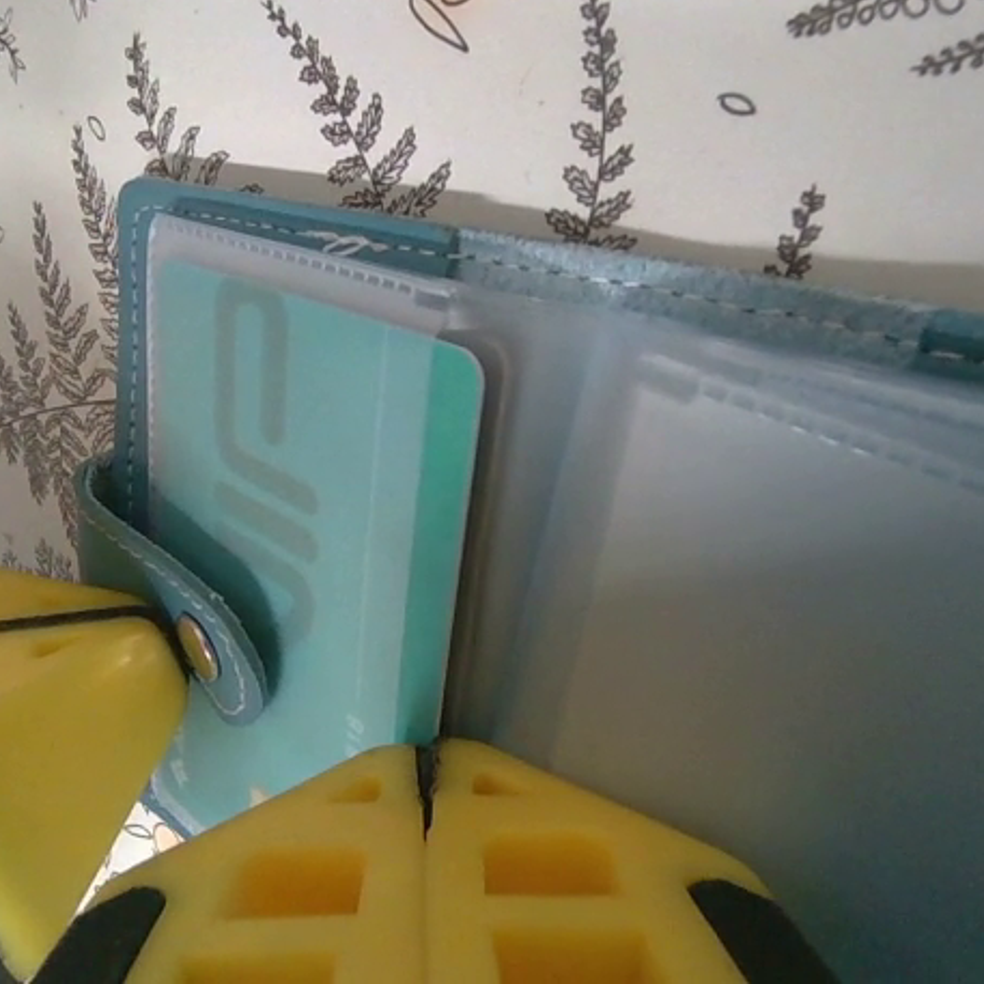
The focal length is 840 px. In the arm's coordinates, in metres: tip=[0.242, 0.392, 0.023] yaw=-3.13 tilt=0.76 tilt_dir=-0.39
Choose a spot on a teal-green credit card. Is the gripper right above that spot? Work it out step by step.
Teal-green credit card: at (308, 425)
Where the gripper would land: (474, 754)
Gap right in the image ≈ -0.013 m
Gap up in the image ≈ 0.039 m
Image right, in the arm's axes = (cos(yaw), sin(yaw)) = (cos(-3.13), sin(-3.13)) = (-1.000, -0.012)
Image up, in the arm's axes = (-sin(yaw), cos(yaw)) = (0.012, -1.000)
Move = gap right * image right + gap up * image up = -0.013 * (-1.000, -0.012) + 0.039 * (0.012, -1.000) = (0.013, -0.039) m
Goal = tip + move = (0.242, 0.392) + (0.013, -0.039) = (0.255, 0.353) m
Distance to move = sqrt(0.013^2 + (-0.039)^2) = 0.041 m
Lined up (within 0.02 m)? 0.041 >= 0.02, so no
